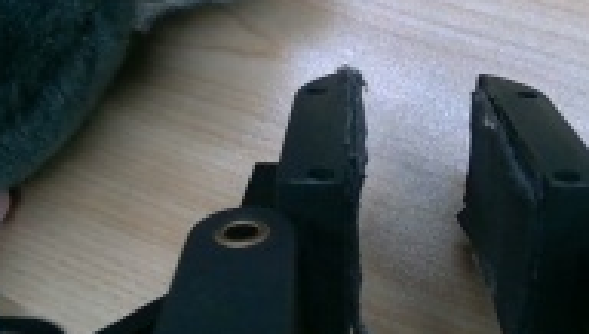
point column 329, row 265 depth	8 cm
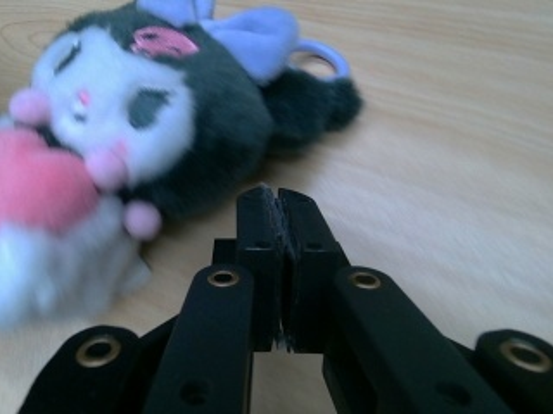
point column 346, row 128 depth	14 cm
